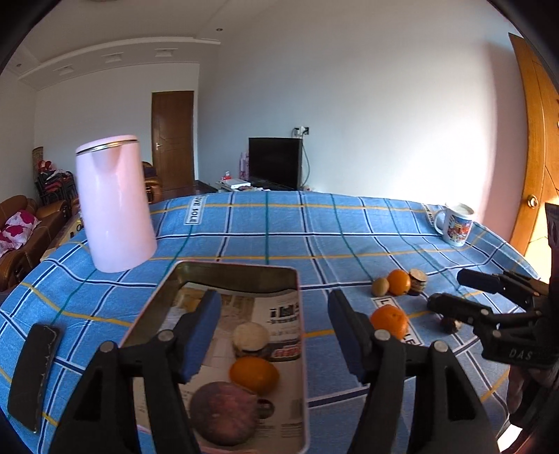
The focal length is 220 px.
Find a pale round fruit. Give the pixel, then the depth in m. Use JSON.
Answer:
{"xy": [250, 335], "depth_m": 0.174}

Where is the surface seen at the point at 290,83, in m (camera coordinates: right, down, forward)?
(0.163, -1.463, 1.620)

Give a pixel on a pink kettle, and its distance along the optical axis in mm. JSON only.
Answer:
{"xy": [114, 206], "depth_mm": 257}

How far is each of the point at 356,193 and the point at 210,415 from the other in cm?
157.5

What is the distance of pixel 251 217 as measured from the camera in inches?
17.38

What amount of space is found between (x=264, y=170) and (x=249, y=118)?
33.65 inches

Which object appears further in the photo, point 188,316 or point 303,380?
point 303,380

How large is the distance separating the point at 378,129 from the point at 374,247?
118.0 centimetres

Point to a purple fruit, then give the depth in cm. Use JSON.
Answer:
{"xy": [224, 414], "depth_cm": 9.5}

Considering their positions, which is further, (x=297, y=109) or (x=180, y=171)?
(x=180, y=171)

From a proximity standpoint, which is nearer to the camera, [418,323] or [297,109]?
[418,323]

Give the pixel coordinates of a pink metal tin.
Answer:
[298, 311]

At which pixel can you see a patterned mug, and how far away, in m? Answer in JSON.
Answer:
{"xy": [454, 224], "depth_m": 0.392}

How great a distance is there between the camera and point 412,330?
20.2 centimetres

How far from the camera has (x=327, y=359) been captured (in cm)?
18.0

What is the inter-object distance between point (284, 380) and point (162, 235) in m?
0.369

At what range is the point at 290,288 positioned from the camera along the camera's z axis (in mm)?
254

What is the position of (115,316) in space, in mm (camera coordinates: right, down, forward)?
(-195, 96, 197)

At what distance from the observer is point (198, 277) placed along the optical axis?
261 millimetres

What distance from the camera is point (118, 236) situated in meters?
0.276

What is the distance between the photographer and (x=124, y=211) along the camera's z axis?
275 millimetres

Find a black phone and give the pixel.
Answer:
(33, 374)

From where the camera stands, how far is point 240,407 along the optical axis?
10.4cm
